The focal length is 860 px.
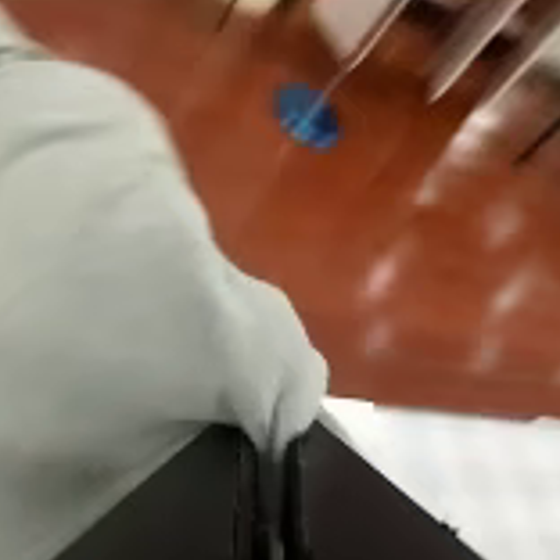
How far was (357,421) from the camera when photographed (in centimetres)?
88.1

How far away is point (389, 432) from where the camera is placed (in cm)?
89.5

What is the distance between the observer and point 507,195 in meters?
2.328

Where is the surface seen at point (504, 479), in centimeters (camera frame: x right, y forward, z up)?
(24.6, 93.9, -21.9)

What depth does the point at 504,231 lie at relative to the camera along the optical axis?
2209mm

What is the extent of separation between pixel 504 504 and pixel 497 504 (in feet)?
0.036

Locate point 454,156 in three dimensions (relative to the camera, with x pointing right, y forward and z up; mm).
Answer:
(461, 2297, 329)

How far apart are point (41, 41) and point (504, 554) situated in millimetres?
1311

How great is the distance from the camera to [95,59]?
174.9 cm

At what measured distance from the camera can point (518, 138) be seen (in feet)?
8.403

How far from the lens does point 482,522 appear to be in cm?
88.1

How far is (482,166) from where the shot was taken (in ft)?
7.687

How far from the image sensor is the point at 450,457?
917mm

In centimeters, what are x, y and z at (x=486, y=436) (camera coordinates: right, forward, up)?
(23.3, 96.7, -17.6)
